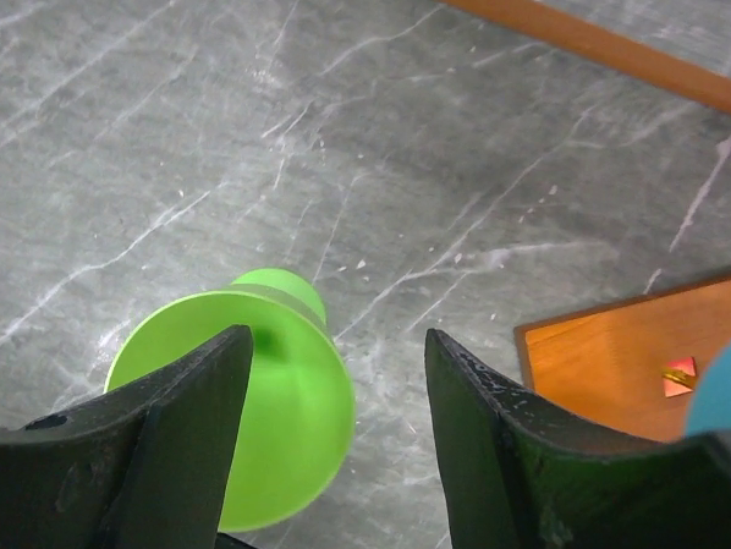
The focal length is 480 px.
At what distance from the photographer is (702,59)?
0.34 meters

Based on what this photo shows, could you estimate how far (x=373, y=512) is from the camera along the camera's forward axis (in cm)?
33.8

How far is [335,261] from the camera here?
12.72 inches

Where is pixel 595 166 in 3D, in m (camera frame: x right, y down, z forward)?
(0.163, -0.076, 0.340)

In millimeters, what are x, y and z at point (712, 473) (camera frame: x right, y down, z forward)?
(27, 16, 37)

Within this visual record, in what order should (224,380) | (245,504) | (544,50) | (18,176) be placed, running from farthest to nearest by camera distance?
(544,50)
(18,176)
(245,504)
(224,380)

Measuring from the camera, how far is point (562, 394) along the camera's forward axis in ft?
1.08

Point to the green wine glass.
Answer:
[295,423]

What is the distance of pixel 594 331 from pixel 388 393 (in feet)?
0.49

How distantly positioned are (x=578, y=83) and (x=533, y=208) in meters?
0.09

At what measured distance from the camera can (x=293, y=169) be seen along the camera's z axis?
31.6 centimetres

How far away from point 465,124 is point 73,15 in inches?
10.17

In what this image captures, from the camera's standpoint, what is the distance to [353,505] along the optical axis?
1.104 ft

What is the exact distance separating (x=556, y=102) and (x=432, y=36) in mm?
98

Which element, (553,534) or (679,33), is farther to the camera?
(679,33)

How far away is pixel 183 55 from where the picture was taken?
30.3cm

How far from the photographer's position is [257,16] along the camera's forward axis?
12.07 inches

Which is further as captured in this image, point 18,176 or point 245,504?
point 18,176
